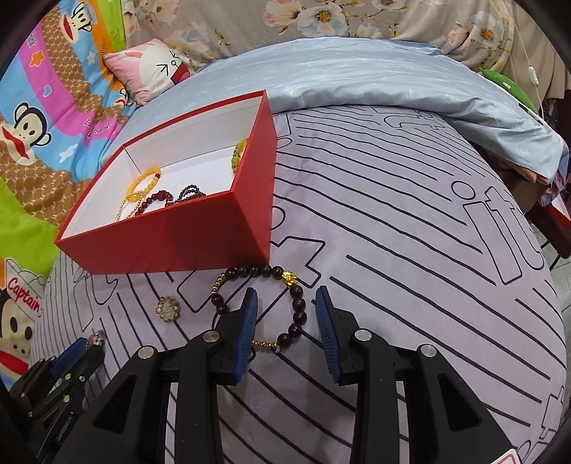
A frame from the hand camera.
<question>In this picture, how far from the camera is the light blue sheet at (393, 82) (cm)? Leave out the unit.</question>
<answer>26.6</answer>
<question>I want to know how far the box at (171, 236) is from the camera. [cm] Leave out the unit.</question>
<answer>12.1</answer>
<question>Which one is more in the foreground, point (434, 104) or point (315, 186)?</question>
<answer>point (315, 186)</answer>
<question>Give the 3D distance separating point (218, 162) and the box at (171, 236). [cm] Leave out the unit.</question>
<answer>15.3</answer>
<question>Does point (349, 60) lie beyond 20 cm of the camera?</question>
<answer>Yes</answer>
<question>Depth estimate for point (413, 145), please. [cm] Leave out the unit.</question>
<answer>19.8</answer>
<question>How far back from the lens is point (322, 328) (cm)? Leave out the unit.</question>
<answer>9.9</answer>
